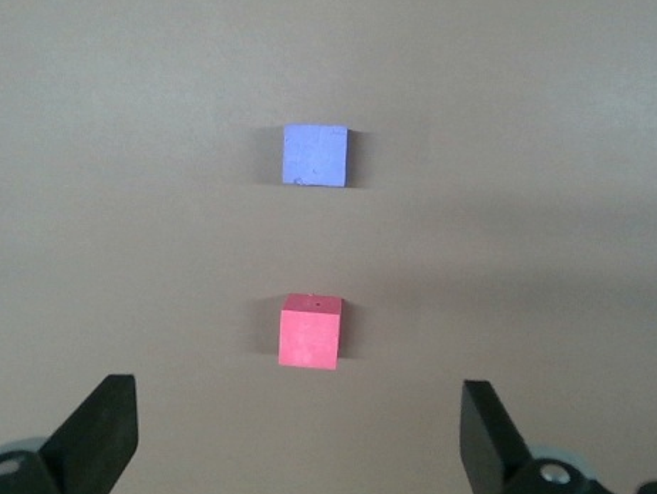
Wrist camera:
The gripper, to aim squarely at the purple-blue cube at column 316, row 147, must move in the image up.
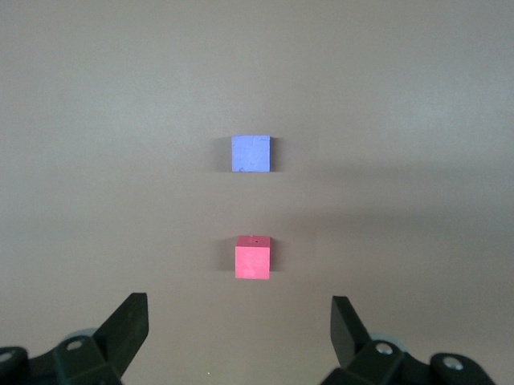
The gripper, to aim squarely at the purple-blue cube at column 250, row 148, must move in the image up.
